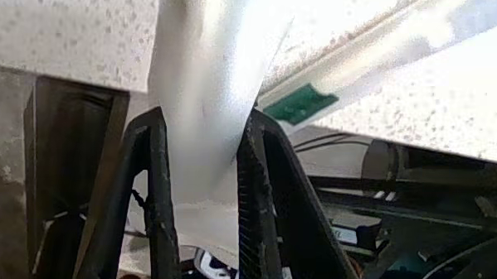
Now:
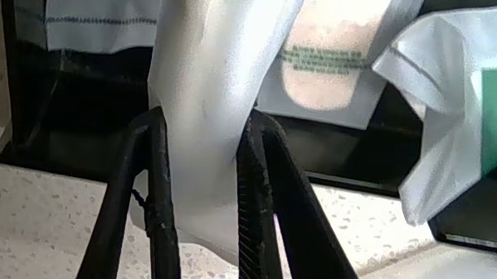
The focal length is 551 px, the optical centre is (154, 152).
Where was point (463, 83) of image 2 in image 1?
out of view
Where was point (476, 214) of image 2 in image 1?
out of view
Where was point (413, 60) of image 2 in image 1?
out of view
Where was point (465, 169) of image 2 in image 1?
out of view
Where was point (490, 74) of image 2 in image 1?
out of view
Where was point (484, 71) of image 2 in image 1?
out of view
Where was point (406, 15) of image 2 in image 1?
out of view
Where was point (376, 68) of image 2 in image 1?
out of view
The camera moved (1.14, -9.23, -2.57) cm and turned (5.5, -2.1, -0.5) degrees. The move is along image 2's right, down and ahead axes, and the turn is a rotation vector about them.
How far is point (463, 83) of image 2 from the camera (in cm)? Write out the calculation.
Match in image 1: out of view, so can't triangulate
Estimated depth ≈ 12.9 cm
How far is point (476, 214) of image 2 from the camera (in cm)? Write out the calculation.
Match in image 1: out of view, so can't triangulate
Estimated depth ≈ 15.5 cm
